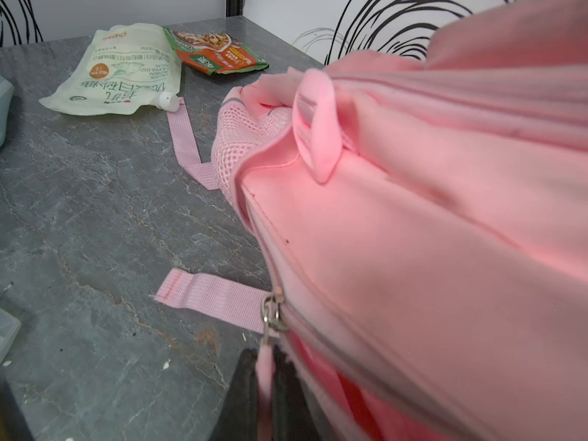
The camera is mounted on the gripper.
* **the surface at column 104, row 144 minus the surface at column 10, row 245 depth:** 7.7 cm.
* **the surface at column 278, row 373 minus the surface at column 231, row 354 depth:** -9.0 cm.
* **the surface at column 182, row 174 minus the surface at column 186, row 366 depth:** 8.9 cm.
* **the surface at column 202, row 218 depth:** 22.0 cm.
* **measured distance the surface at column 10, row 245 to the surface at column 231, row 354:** 18.7 cm.
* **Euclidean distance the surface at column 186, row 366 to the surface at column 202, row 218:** 11.3 cm.
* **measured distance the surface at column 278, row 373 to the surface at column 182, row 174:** 22.0 cm.
